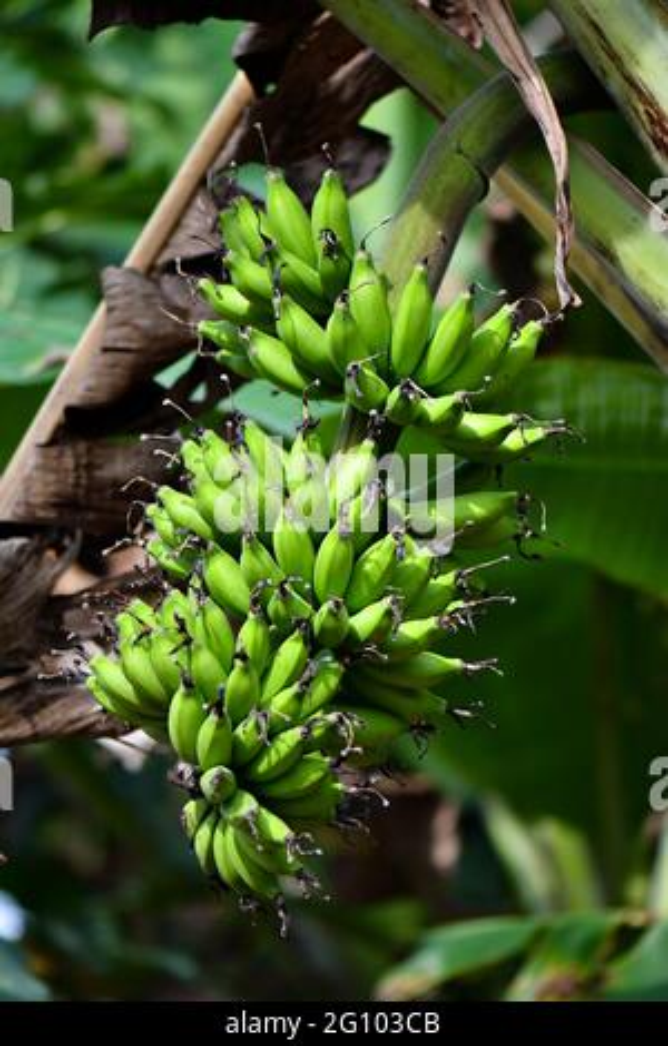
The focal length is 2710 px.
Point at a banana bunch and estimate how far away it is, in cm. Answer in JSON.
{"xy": [317, 544], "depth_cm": 217.4}
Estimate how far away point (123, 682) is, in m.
2.217
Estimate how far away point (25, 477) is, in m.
2.688
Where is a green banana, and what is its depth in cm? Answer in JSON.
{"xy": [370, 306], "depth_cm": 219.9}
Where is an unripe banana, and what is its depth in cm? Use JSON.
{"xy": [424, 670], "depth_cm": 216.8}
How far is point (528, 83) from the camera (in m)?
2.264
